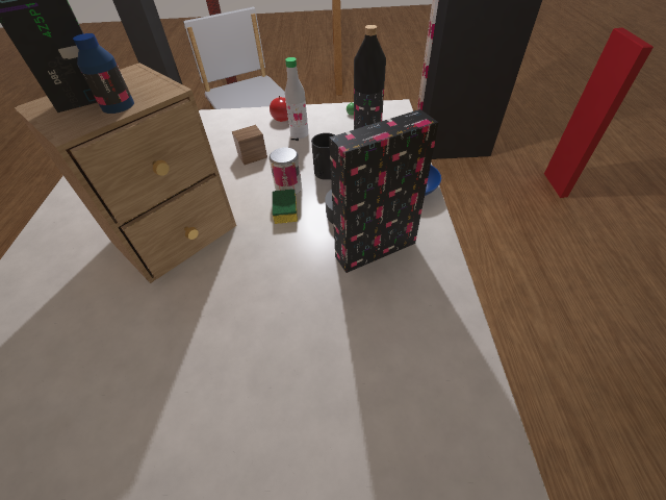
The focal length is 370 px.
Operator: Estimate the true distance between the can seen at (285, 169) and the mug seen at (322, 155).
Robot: ~11.5 centimeters
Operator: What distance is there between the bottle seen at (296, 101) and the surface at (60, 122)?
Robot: ~63.4 centimeters
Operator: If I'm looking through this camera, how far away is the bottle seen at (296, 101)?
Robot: ~108.8 centimeters
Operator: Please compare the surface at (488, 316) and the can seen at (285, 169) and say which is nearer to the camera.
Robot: the can seen at (285, 169)
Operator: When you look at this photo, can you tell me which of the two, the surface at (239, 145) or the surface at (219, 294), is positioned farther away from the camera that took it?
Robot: the surface at (239, 145)
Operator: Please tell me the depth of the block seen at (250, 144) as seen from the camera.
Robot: ~105.8 centimeters
